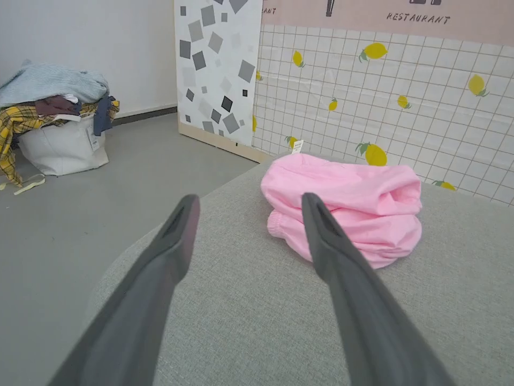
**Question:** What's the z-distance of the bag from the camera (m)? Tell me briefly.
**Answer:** 1.134 meters from the camera.

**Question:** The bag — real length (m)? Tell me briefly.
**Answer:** I make the bag about 0.353 meters.

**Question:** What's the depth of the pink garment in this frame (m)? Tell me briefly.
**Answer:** Roughly 0.282 meters from the viewpoint.

